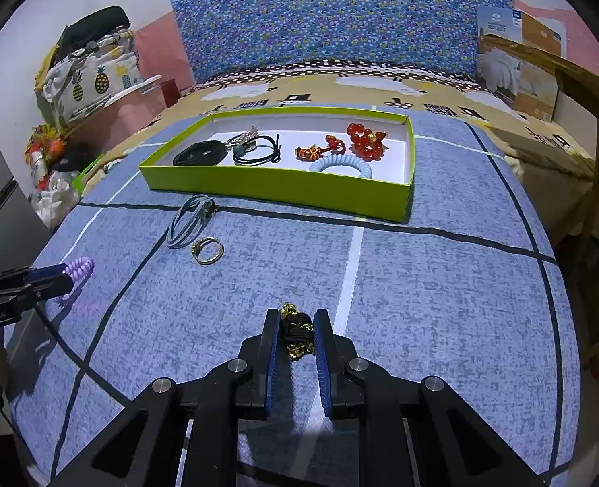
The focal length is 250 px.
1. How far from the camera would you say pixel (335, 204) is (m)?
0.180 m, roughly.
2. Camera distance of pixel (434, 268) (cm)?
The camera is 14.0 cm from pixel (434, 268).
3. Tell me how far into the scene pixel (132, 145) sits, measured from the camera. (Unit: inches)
It's about 23.8 in away.
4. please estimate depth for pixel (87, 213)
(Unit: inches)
9.8 in from the camera.
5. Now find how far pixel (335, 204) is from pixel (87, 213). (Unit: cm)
Approximately 32.8 cm.
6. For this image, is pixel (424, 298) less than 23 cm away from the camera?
yes
